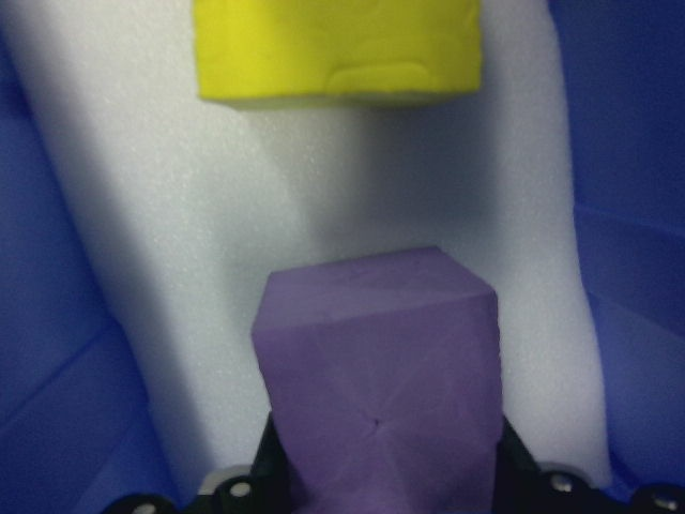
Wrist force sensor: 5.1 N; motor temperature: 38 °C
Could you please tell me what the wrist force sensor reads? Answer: 5.1 N
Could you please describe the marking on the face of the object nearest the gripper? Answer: It has faint crease lines spreading out from a small dark dent.
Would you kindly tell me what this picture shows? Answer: A purple block sits at the gripper, with a yellow block beyond it, over a white foam-like surface with blue material on both sides.
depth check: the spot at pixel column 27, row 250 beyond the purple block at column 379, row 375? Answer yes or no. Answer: Yes.
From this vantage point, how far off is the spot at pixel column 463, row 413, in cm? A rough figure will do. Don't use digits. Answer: Thirteen centimetres.
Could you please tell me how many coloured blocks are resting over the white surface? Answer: There are two coloured blocks.
